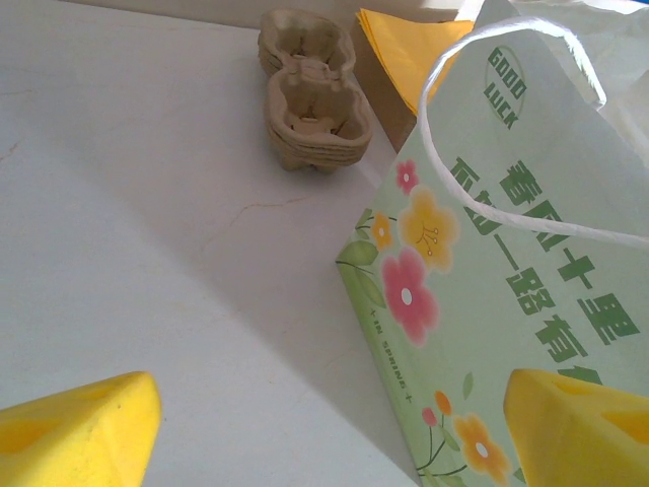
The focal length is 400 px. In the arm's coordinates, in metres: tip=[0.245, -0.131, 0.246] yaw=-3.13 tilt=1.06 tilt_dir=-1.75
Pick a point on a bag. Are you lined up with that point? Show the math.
Bag: pixel (474, 284)
Going straight down, the gripper lands at: (231, 465)
Error right in the image ≈ 0.108 m
Error up in the image ≈ 0.080 m
Image right, in the arm's axes = (cos(yaw), sin(yaw)) = (cos(-3.13), sin(-3.13)) = (-1.000, -0.012)
Image up, in the arm's axes = (-sin(yaw), cos(yaw)) = (0.012, -1.000)
Move = error right · image right + error up · image up = 0.108 · (-1.000, -0.012) + 0.080 · (0.012, -1.000) = (-0.107, -0.081) m
New position = tip + move = (0.245, -0.131) + (-0.107, -0.081) = (0.138, -0.212) m
Distance to move = √((-0.107)² + (-0.081)²) = 0.134 m
Lined up (within 0.02 m)? 0.134 ≥ 0.02, so no
